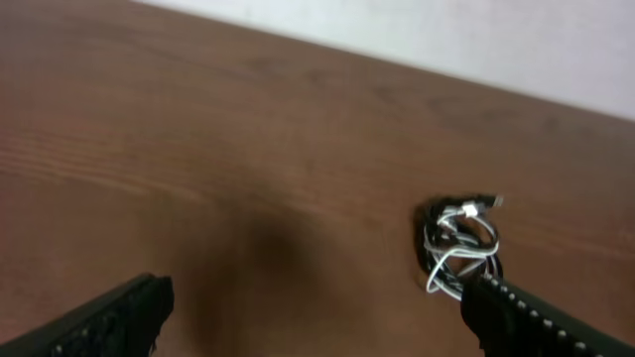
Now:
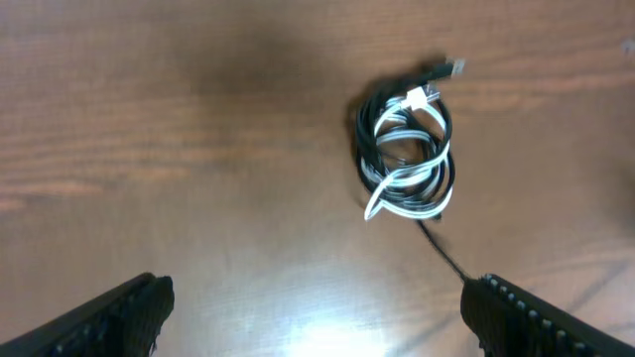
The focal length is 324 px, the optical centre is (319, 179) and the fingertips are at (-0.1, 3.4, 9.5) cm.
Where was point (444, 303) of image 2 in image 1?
out of view
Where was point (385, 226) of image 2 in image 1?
[441, 305]
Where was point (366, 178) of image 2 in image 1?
[427, 256]
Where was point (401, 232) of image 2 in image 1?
[454, 311]
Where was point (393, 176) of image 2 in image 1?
[452, 256]
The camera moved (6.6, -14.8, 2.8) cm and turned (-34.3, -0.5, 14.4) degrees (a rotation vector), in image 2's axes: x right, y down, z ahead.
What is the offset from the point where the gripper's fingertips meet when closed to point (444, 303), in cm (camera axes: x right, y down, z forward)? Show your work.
Match in image 1: out of view, so can't triangulate
Estimated depth ≈ 30.3 cm
Right of the camera ≈ 11.7 cm
Down from the camera ≈ 11.8 cm
From the fingertips = (right, down, depth) − fingertips = (11.7, 11.8, 30.3) − (-0.1, 3.4, 9.5) = (11.8, 8.4, 20.8) cm
Between the fingers? no
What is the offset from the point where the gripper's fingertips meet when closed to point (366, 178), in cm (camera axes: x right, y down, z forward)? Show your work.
Match in image 1: (427, 256)
Lens distortion: small
Without the rotation = (427, 256) rotated by (34.3, 0.5, -14.4) degrees = (428, 24)
Shift in y = 24 − 178 = -154 px
Pixels from centre = 24 − 179 = -155 px
Depth = (focal length × move down − pixels from centre × move ahead) ÷ shift = (324 × (-14.8) − (-155) × 2.8) ÷ (-154) = (-4795.2 − (-434)) ÷ (-154) = -4361.2 ÷ (-154) = 28.3 cm
Right of the camera = (x − centre x) × depth ÷ focal length = (366 − 319) × 28.3 ÷ 324 = 4.1 cm
Down from the camera = (y − centre y) × depth ÷ focal length = (178 − 179) × 28.3 ÷ 324 = -0.1 cm
From the fingertips = (right, down, depth) − fingertips = (4.1, -0.1, 28.3) − (-0.1, 3.4, 9.5) = (4.2, -3.5, 18.8) cm
Between the fingers? no
